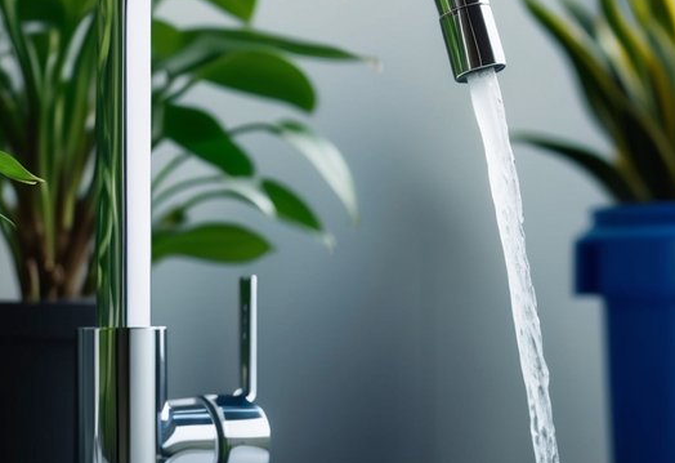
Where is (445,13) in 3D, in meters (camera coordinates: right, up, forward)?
(0.05, 0.10, 0.80)

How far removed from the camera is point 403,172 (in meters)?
1.22

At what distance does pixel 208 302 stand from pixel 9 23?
0.90 feet

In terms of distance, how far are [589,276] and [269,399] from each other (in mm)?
224

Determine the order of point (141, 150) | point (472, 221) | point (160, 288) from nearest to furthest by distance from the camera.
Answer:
point (141, 150), point (160, 288), point (472, 221)

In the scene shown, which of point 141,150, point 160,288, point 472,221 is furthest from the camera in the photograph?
point 472,221

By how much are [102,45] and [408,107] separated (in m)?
0.48

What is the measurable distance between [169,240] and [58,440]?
0.45ft

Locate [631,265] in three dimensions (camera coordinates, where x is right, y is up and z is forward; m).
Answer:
(0.19, -0.02, 1.11)

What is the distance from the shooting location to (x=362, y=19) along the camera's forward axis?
1202 mm

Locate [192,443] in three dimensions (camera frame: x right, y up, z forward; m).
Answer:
(-0.07, -0.10, 0.81)

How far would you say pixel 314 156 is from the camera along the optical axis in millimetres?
951

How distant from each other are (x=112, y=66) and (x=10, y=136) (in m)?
0.16

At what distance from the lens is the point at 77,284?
0.91 meters

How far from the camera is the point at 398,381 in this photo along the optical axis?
1.21 meters

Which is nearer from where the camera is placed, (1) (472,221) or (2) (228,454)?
(2) (228,454)

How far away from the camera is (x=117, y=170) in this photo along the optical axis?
766 millimetres

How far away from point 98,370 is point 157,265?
0.94 ft

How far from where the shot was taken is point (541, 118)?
1325 millimetres

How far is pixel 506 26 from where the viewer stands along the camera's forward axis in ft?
4.24

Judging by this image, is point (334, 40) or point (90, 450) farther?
point (334, 40)

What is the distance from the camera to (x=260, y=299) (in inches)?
44.3

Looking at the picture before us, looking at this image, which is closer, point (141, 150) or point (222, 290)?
point (141, 150)
